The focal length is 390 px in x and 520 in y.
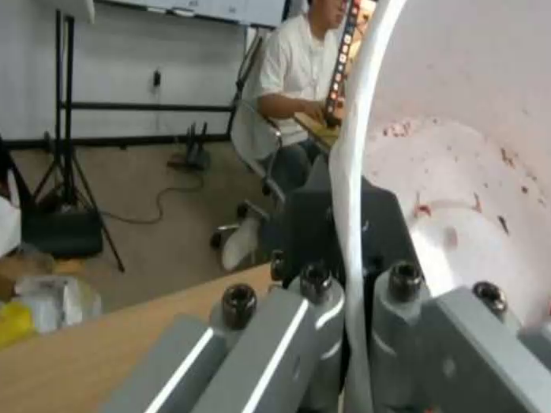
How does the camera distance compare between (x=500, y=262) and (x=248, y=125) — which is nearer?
(x=500, y=262)

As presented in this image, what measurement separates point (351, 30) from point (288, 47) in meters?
0.657

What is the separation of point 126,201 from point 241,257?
793 mm

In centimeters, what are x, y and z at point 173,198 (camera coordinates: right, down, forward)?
(-67.9, -4.3, 261.9)

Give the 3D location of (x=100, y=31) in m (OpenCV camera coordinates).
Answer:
(-1.101, -0.833, 2.454)

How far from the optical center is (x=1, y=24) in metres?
2.186

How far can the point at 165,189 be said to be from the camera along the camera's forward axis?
104.92 inches

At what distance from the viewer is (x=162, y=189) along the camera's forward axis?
2654 mm

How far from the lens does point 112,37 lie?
2.513 metres

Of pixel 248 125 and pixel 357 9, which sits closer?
pixel 357 9

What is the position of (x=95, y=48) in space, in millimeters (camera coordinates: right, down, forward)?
(-1142, -758, 2484)

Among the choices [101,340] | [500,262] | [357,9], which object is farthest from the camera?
[357,9]

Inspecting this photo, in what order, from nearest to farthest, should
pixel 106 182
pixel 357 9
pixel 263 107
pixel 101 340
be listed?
pixel 101 340, pixel 357 9, pixel 263 107, pixel 106 182

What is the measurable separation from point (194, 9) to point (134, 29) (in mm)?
408

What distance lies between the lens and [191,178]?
9.442 ft

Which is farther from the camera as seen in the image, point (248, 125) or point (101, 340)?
point (248, 125)

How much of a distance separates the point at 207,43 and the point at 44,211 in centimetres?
148.3

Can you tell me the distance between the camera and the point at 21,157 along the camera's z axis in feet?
8.070

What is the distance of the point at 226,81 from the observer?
10.340 ft

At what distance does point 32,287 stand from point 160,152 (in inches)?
62.08

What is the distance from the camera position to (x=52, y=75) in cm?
242.6

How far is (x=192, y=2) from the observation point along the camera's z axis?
100.13 inches

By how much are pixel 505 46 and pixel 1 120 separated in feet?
9.240
